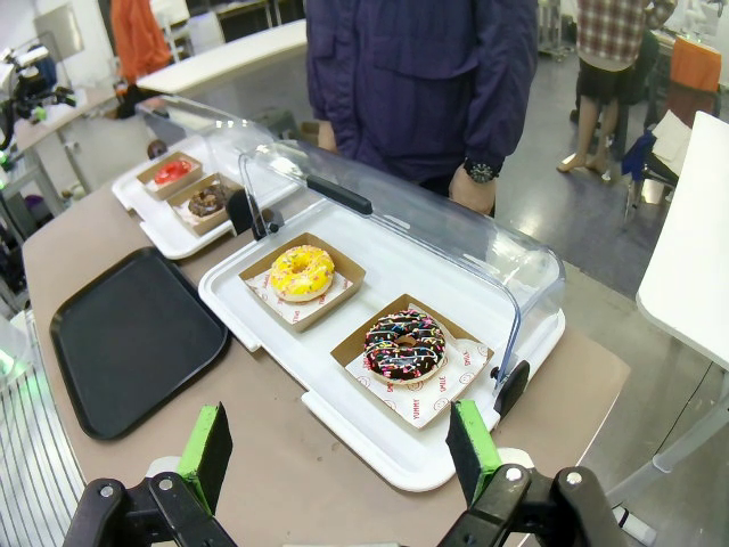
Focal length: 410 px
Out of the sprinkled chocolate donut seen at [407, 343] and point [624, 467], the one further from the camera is point [624, 467].
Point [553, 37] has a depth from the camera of 3.610 meters.
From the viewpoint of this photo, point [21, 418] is 0.597 meters away.
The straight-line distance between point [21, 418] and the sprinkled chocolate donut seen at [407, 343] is 0.797 meters.
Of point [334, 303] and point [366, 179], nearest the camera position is point [366, 179].
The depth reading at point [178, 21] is 2.891 meters.
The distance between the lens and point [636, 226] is 1.951 meters.
